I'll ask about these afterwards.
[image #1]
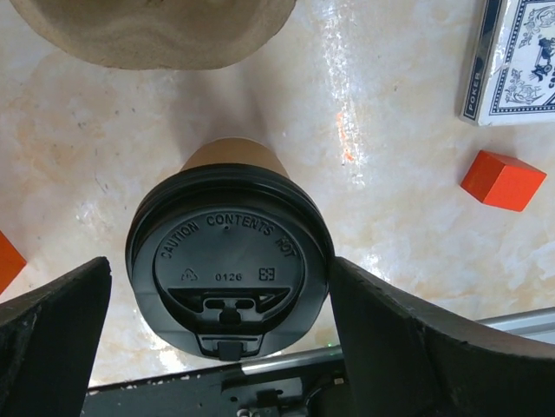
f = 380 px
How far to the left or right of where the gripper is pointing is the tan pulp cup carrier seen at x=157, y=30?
Probably 0.8 in to the left.

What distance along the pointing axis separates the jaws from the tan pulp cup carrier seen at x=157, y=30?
Around 2.1 in forward.

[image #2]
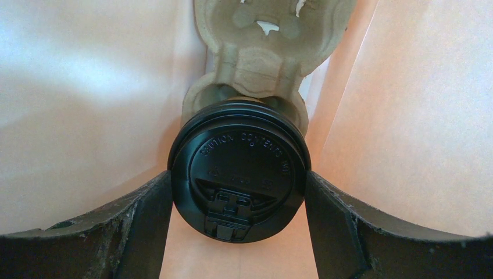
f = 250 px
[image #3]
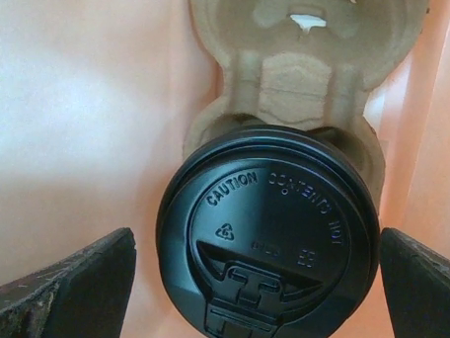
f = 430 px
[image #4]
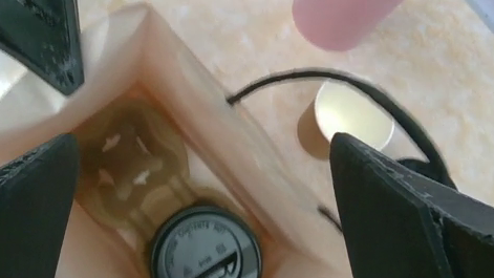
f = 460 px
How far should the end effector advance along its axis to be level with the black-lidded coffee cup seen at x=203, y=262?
1.5 in or so.

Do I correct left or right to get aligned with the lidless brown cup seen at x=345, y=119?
I'd say right.

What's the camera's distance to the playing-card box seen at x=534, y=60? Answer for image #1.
It's about 7.2 in away.

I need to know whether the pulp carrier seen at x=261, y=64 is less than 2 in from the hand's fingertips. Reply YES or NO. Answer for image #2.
NO.

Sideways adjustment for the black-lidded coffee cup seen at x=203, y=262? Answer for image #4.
Just about 0.2 in to the left.

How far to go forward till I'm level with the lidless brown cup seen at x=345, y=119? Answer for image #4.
Estimated 7.4 in.

